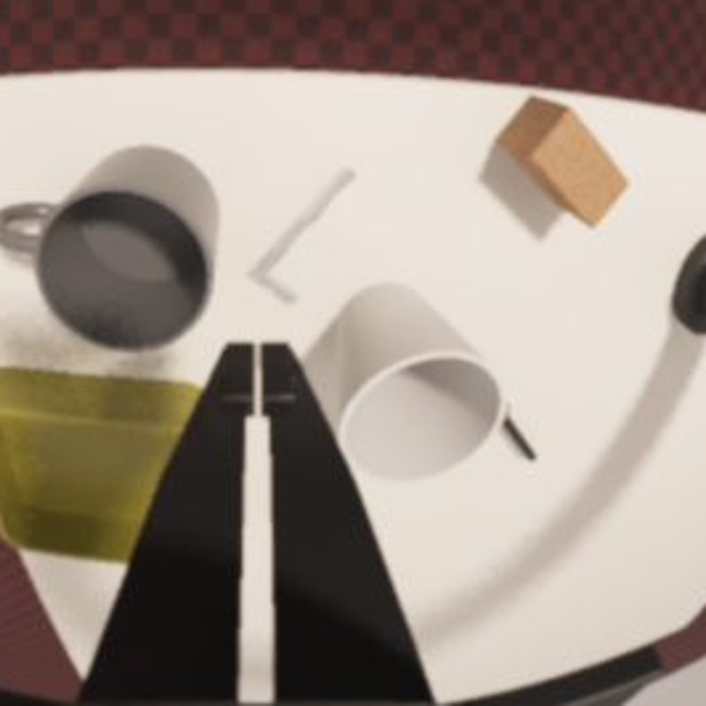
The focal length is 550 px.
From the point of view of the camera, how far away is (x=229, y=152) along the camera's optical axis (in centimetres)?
27.5

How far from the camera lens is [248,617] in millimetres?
540

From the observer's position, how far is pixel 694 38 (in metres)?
0.998

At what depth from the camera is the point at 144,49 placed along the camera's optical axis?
2.674 feet

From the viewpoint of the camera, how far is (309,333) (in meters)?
0.349

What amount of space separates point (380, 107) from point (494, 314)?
0.533 feet

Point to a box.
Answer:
(564,157)

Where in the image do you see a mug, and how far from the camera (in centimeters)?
(123,248), 29.0 centimeters

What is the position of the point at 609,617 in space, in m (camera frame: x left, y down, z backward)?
(-0.411, 0.429, -0.750)

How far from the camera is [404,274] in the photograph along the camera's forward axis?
0.338m

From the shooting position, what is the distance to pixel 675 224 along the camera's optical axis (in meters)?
0.364

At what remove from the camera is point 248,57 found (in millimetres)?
863

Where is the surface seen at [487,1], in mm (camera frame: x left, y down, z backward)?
(-290, -648, -883)

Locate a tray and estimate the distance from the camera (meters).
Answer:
(72, 468), 0.382 meters

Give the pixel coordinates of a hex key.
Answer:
(295, 234)

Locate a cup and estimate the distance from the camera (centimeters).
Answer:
(418,399), 34.0 centimeters
